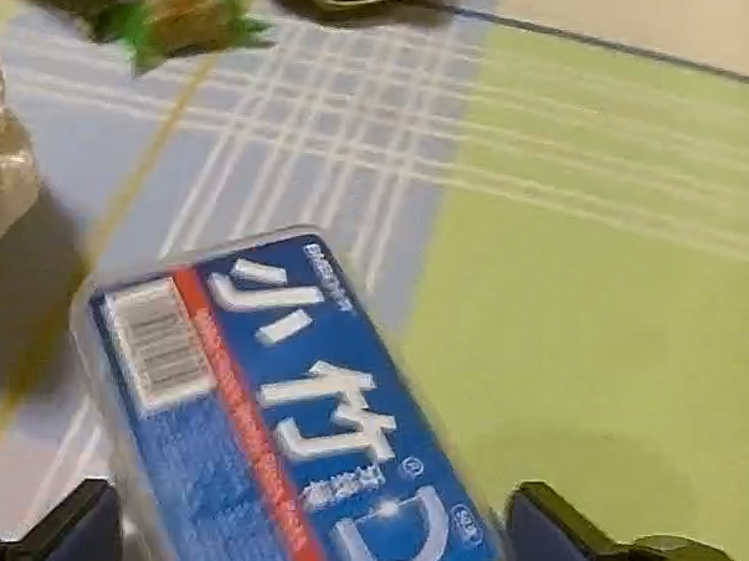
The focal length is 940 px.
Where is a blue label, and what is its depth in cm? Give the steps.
Location: (312, 502)
Edge pixels: (149, 484), (408, 390)
Size in the image = √((408 - 149)² + (484 - 390)²) = 276 px
Actual size ≈ 4.2 cm
Distance = focal length · actual size / size in the image = 940 · 4.2 / 276 = 14.3 cm
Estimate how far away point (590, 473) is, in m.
0.185
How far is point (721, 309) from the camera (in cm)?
21.2
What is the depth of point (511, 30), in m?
0.276
